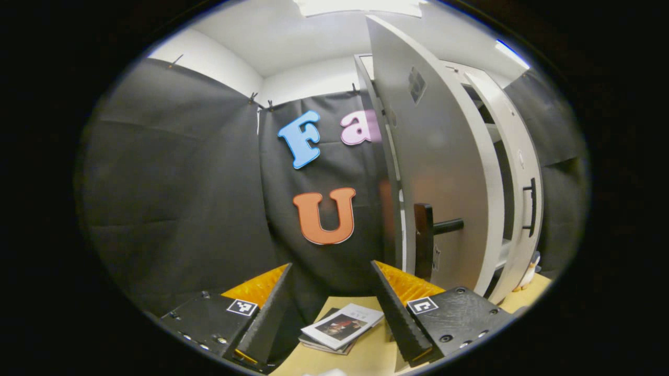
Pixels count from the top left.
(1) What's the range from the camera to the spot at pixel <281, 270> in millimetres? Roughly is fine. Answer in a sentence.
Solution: In camera coordinates, the spot at pixel <281, 270> has a depth of 126 millimetres.
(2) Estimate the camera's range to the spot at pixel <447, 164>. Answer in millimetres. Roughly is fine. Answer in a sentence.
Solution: From where the picture was taken, the spot at pixel <447, 164> is about 129 millimetres away.
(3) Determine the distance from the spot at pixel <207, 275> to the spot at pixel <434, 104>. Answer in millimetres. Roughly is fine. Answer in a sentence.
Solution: Taking depth into account, the spot at pixel <207, 275> and the spot at pixel <434, 104> are 820 millimetres apart.
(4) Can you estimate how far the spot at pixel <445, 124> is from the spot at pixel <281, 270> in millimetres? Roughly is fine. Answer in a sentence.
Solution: From the spot at pixel <281, 270> to the spot at pixel <445, 124> it is 206 millimetres.
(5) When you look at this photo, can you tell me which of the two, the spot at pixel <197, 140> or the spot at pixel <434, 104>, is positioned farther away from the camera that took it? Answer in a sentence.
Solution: Seen from the camera, of the spot at pixel <197, 140> and the spot at pixel <434, 104> the further one is the spot at pixel <197, 140>.
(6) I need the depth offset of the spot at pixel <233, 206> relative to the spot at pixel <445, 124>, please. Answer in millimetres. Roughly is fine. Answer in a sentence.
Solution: The distance from the camera to the spot at pixel <233, 206> exceeds that to the spot at pixel <445, 124> by 507 millimetres.
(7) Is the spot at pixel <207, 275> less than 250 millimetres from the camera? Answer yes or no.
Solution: No
